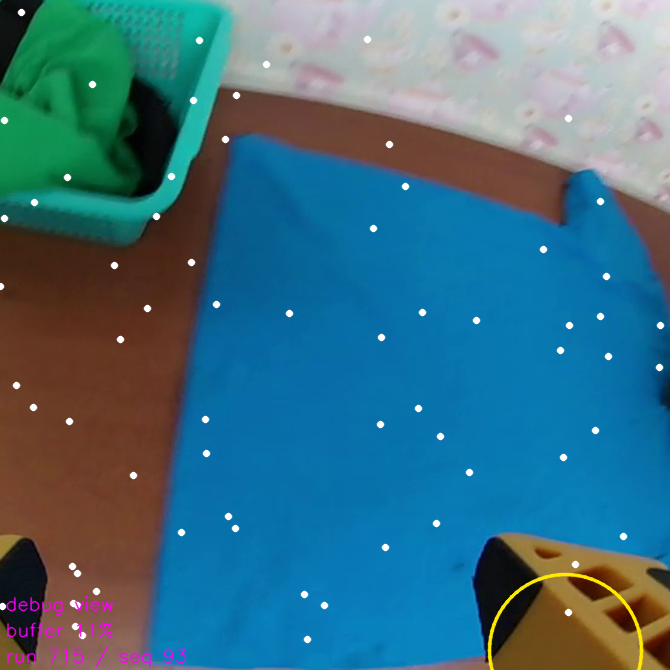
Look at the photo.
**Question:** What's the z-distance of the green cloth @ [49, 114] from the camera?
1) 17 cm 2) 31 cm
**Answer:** 2

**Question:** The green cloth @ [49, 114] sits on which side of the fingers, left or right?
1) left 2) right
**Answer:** 1

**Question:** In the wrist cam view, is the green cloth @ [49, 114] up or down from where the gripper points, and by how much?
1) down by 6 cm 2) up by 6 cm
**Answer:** 2

